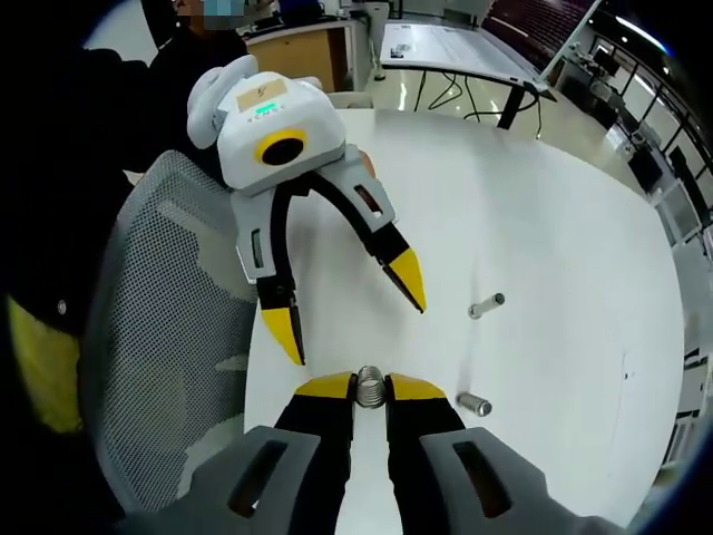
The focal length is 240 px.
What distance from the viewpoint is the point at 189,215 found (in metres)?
0.18

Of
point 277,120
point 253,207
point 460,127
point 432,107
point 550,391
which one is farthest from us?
point 432,107

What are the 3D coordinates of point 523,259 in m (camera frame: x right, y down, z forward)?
(0.207, -0.017, 0.261)

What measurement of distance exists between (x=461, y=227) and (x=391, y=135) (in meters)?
0.20

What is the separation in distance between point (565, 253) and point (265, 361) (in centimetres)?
43.2

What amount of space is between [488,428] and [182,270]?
365 mm

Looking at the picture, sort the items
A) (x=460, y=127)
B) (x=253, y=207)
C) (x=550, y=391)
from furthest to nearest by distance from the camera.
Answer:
1. (x=460, y=127)
2. (x=550, y=391)
3. (x=253, y=207)

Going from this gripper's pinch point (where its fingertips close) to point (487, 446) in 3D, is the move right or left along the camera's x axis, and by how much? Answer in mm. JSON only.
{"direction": "right", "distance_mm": 30}

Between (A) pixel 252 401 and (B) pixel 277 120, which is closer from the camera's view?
(B) pixel 277 120

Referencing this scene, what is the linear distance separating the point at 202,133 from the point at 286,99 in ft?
0.18

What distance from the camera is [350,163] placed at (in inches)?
6.05

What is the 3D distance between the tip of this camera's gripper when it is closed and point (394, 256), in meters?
0.08

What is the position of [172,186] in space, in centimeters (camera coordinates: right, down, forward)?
(-18.6, -8.2, 15.9)

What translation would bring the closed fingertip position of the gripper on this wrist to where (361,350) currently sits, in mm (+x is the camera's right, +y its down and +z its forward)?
(-8, 18, 107)

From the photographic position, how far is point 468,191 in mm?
300

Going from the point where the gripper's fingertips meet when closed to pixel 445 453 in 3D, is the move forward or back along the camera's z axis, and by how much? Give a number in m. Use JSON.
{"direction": "back", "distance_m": 0.078}

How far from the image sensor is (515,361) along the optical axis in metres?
0.22

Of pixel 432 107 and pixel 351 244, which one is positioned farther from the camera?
pixel 432 107

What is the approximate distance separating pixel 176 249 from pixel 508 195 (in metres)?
0.43

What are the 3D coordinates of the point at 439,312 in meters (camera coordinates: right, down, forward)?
(0.079, 0.043, 0.243)

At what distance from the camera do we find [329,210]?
0.29 meters

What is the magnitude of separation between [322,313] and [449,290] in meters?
0.14

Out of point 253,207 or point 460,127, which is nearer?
point 253,207

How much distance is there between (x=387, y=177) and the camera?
310mm

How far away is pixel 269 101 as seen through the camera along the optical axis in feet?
0.27

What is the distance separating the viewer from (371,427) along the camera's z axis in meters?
0.20

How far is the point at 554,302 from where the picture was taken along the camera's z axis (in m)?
0.24
